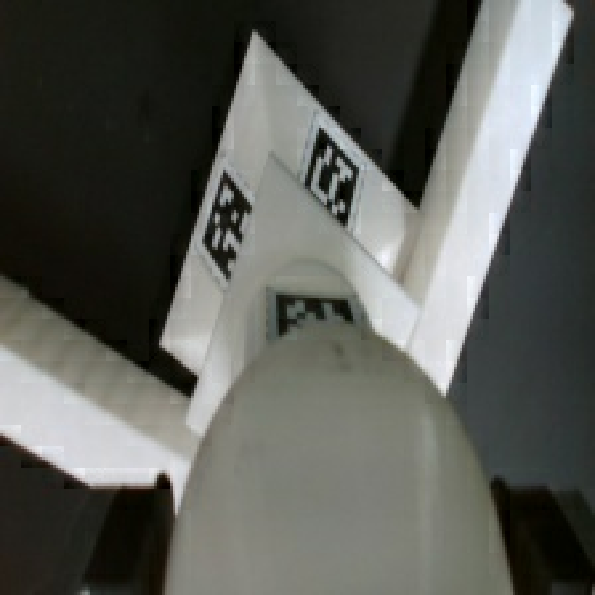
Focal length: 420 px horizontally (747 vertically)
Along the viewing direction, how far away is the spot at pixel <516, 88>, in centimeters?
about 15.8 centimeters

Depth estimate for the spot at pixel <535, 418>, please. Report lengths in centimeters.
about 21.8 centimeters

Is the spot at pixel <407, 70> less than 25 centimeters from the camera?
yes

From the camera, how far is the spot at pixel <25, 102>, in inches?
about 6.7 inches

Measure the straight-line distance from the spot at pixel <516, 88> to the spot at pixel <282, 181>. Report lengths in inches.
about 3.7 inches

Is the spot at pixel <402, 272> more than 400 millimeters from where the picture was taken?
no

